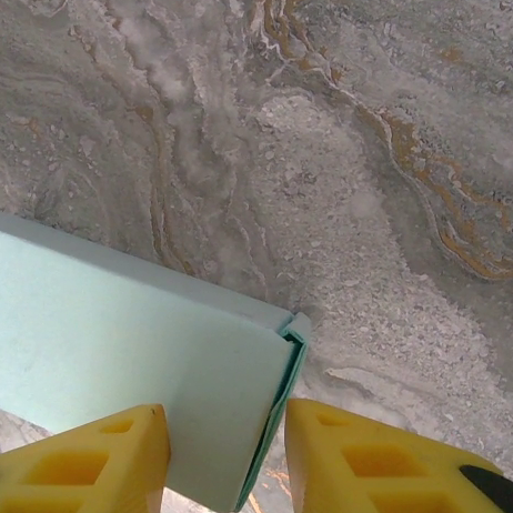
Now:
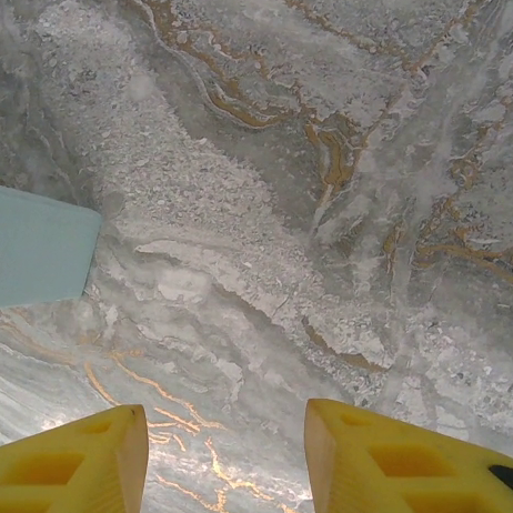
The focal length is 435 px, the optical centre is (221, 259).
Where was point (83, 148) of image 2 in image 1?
[287, 251]
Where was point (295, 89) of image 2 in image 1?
out of view
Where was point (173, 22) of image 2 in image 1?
[413, 147]
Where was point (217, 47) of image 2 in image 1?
[456, 184]
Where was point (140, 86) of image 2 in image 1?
[363, 203]
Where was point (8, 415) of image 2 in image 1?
hidden
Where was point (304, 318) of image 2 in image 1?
hidden
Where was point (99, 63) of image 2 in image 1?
[321, 169]
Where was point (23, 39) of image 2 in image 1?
[241, 123]
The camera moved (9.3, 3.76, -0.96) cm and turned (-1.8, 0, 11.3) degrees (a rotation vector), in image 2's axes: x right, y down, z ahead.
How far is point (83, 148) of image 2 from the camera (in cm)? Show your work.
In image 1: (287, 251)
Lens distortion: small
With the camera's turn undone = (287, 251) rotated by (1.8, 0, -11.3) degrees = (283, 225)
Disparity in x = 283 - 83 = 200 px
Pixels from centre = 283 - 221 = 62 px
Depth = (focal length × move right - pixels from centre × move ahead) / disparity = (435 × 9.3 - 62 × (-0.96)) / 200 = (4045.5 - (-59.52)) / 200 = 4105.02 / 200 = 20.5 cm
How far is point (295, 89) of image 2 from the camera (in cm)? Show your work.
In image 1: out of view, so can't triangulate
Depth ≈ 18.4 cm
